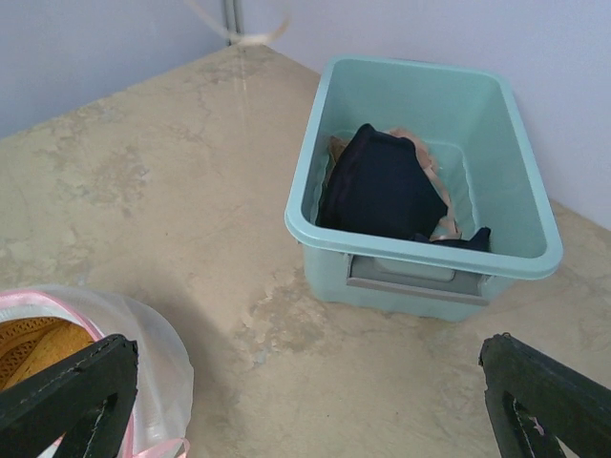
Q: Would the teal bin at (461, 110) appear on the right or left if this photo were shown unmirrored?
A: Right
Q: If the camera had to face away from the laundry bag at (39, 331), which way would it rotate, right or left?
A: Right
